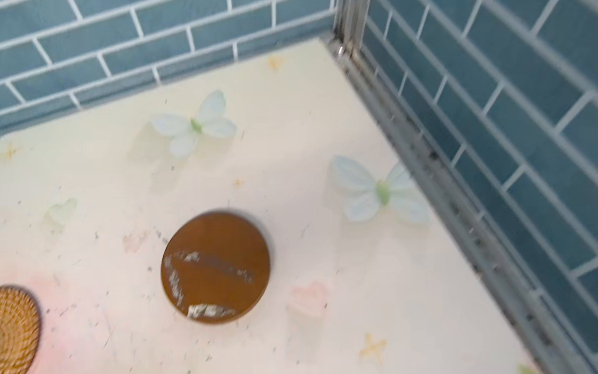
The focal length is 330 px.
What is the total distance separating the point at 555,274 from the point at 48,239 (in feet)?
1.700

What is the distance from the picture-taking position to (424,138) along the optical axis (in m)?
0.488

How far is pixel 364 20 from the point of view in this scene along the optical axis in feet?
1.791

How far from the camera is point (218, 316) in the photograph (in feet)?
0.963

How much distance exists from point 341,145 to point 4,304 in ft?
1.316

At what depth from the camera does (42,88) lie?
43.0 cm

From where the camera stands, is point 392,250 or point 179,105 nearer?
point 392,250

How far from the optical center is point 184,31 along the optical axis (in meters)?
0.465

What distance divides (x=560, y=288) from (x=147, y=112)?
19.46 inches

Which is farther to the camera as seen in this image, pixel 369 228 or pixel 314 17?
pixel 314 17

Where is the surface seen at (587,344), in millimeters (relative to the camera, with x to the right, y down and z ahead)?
(258, 135, 340)

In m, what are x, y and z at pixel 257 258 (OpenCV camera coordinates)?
(-0.042, 0.067, 0.327)

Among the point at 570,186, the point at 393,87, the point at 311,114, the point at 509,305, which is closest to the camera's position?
the point at 570,186

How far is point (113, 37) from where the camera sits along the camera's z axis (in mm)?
428

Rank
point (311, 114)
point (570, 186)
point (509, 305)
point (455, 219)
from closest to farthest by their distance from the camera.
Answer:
point (570, 186), point (509, 305), point (455, 219), point (311, 114)

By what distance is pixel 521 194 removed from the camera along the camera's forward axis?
0.366m

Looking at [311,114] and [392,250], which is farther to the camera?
[311,114]

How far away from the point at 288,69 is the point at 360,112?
122 mm

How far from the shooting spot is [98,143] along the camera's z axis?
40.8 centimetres

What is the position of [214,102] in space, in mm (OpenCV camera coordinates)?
(-117, -106, 453)

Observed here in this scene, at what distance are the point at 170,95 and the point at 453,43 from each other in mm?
345

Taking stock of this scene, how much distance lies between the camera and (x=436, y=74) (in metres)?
0.435

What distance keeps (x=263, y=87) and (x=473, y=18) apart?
0.238 metres
